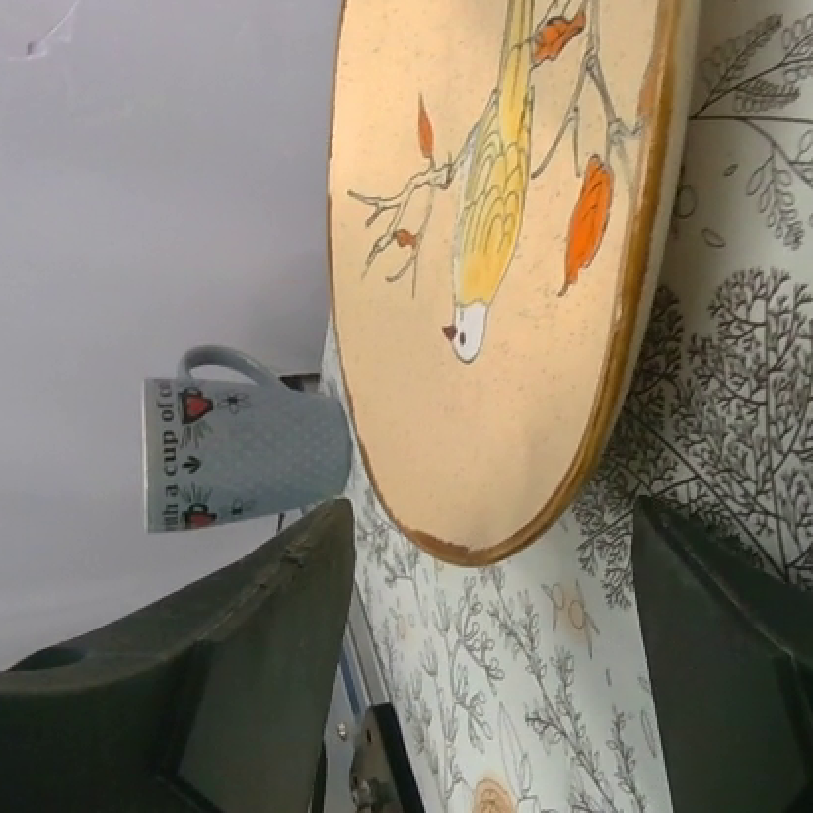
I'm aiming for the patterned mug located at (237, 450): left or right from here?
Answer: left
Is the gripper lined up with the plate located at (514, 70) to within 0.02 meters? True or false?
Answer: false
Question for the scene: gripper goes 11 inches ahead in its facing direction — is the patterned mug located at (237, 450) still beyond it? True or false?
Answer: false
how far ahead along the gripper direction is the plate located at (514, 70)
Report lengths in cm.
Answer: 9.9 centimeters in the pointing direction.
